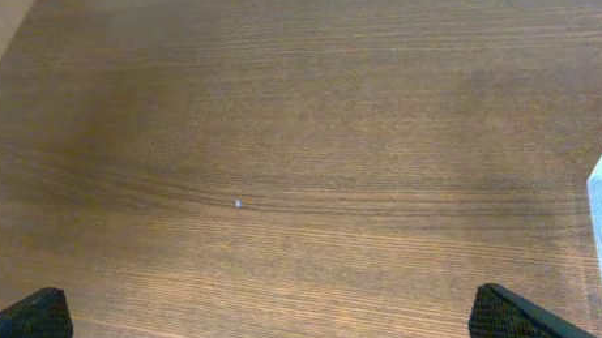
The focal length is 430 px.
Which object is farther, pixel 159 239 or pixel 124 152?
pixel 124 152

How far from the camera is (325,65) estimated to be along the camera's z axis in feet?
1.344

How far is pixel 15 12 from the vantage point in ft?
1.862

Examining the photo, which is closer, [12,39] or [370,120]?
[370,120]

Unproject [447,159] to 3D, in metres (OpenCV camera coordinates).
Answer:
(0.113, -0.007, 0.338)

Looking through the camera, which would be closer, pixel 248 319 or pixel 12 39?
pixel 248 319

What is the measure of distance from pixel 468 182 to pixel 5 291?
0.416 meters

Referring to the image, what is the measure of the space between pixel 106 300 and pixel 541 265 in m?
0.331

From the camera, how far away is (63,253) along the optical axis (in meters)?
0.381

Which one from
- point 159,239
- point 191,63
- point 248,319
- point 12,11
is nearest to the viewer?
point 248,319

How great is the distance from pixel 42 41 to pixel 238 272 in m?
0.447

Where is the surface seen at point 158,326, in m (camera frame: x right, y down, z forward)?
(-0.112, 0.124, 0.329)

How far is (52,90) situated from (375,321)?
45.0cm

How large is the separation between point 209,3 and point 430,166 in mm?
328

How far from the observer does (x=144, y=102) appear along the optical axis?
0.446 meters

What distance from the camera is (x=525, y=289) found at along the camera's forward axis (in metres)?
0.285

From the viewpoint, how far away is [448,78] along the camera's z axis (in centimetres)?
37.1

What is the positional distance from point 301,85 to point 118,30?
272 mm

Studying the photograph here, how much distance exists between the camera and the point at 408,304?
297 millimetres

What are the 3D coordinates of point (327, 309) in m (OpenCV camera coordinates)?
(0.018, 0.101, 0.308)

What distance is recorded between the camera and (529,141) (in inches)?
12.97

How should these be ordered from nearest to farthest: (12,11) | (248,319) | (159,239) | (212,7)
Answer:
(248,319)
(159,239)
(212,7)
(12,11)

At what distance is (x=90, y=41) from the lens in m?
0.520
